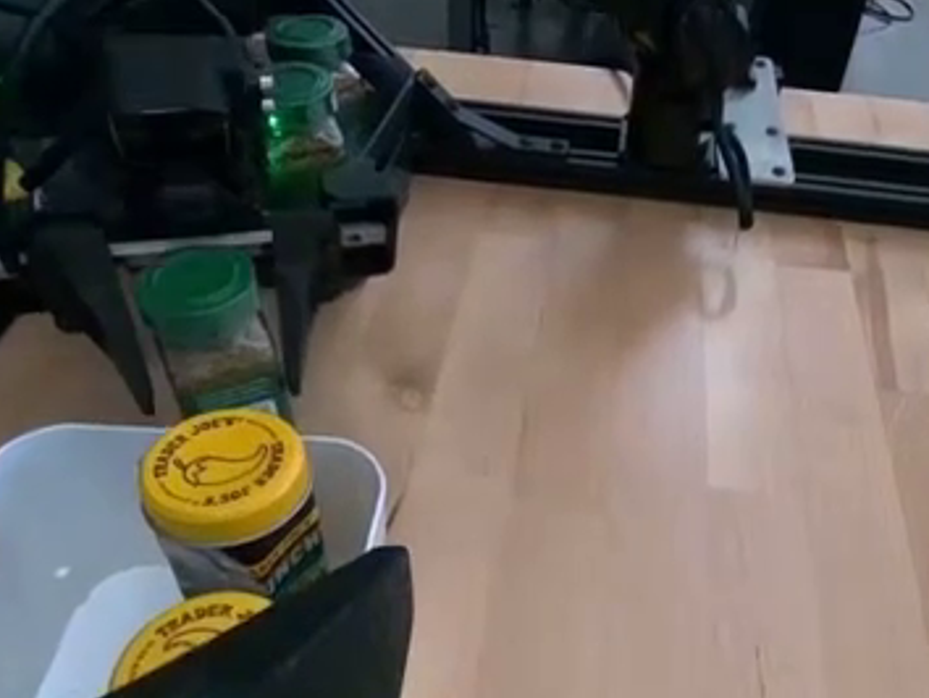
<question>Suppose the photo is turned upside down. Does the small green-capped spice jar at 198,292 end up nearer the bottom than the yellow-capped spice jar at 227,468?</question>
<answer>Yes.</answer>
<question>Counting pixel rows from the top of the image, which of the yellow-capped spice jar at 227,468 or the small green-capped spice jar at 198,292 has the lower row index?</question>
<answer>The small green-capped spice jar.</answer>
